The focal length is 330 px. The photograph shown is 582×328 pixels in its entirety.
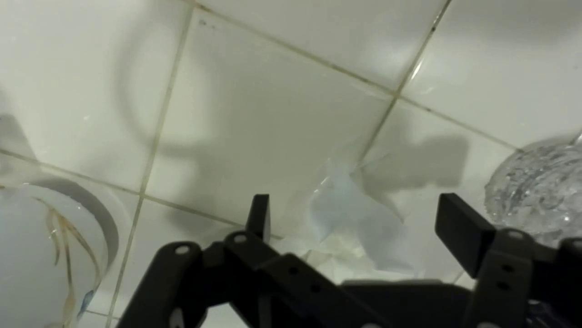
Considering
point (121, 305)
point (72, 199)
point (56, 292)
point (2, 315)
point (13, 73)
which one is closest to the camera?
point (2, 315)

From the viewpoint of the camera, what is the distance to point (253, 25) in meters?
0.16

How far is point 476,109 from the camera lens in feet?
0.60

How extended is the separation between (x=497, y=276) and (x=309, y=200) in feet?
0.41

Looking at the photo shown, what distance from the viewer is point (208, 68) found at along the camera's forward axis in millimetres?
168

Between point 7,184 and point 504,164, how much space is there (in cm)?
29.1

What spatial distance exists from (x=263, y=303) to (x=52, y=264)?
0.354 ft

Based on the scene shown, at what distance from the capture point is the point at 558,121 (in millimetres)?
188

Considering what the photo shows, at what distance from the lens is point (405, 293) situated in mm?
92

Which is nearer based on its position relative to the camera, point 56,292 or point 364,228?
point 56,292

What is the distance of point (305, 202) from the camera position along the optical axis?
207 mm

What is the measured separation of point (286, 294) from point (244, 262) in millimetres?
24

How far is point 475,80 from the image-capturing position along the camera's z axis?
0.578 feet

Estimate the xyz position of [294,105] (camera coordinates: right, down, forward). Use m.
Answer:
(0.001, -0.033, 0.178)

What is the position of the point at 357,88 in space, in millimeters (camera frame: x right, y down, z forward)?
(34, -41, 176)

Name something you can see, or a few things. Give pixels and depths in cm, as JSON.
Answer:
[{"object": "tissue", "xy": [380, 232], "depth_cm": 21.9}]

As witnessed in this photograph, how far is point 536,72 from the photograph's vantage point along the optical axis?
0.575ft

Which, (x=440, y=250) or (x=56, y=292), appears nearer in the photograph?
(x=56, y=292)
